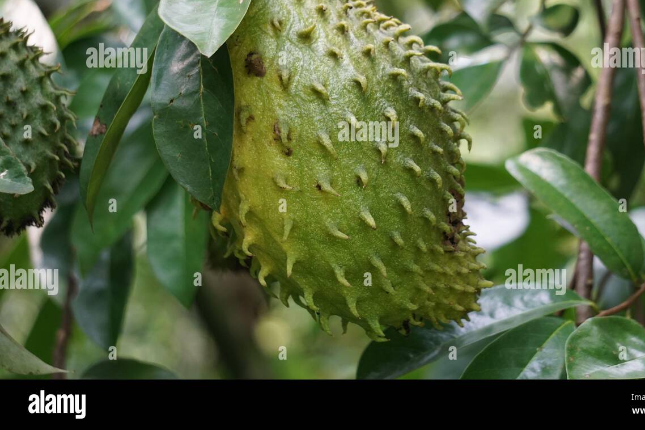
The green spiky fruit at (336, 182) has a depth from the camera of 18 inches.
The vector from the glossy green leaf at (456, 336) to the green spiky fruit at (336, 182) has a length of 5 inches.
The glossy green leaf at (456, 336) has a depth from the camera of 21 inches.
